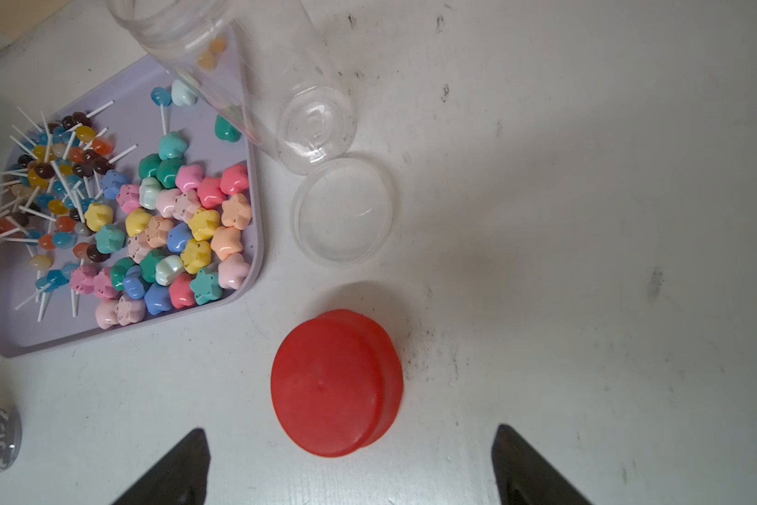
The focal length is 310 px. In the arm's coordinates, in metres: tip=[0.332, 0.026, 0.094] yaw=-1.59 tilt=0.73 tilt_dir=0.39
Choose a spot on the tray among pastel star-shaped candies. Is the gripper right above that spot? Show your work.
Tray among pastel star-shaped candies: pixel (180, 229)
Going straight down, the gripper lands at: (384, 407)
Gap right in the picture ~ -0.156 m
Gap up in the picture ~ 0.104 m
Picture right, in the arm's axes = (cos(yaw), sin(yaw)) = (cos(-1.59), sin(-1.59)) = (-0.019, -1.000)
Picture up, in the arm's axes = (-sin(yaw), cos(yaw)) = (1.000, -0.019)
Move = gap right * picture right + gap up * picture up = -0.156 * (-0.019, -1.000) + 0.104 * (1.000, -0.019) = (0.107, 0.154) m
Target = tip + move = (0.332, 0.026) + (0.107, 0.154) = (0.439, 0.180) m
Length of the move = sqrt(0.107**2 + 0.154**2) = 0.188 m
Lined up (within 0.02 m)? 0.188 >= 0.02, so no
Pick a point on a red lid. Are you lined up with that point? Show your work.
Red lid: pixel (334, 383)
Going straight down, the gripper lands at: (384, 407)
Gap right in the picture ~ -0.025 m
Gap up in the picture ~ 0.010 m
Picture right, in the arm's axes = (cos(yaw), sin(yaw)) = (cos(-1.59), sin(-1.59)) = (-0.019, -1.000)
Picture up, in the arm's axes = (-sin(yaw), cos(yaw)) = (1.000, -0.019)
Move = gap right * picture right + gap up * picture up = -0.025 * (-0.019, -1.000) + 0.010 * (1.000, -0.019) = (0.010, 0.025) m
Target = tip + move = (0.332, 0.026) + (0.010, 0.025) = (0.342, 0.051) m
Length of the move = sqrt(0.010**2 + 0.025**2) = 0.027 m
Lined up (within 0.02 m)? 0.027 >= 0.02, so no
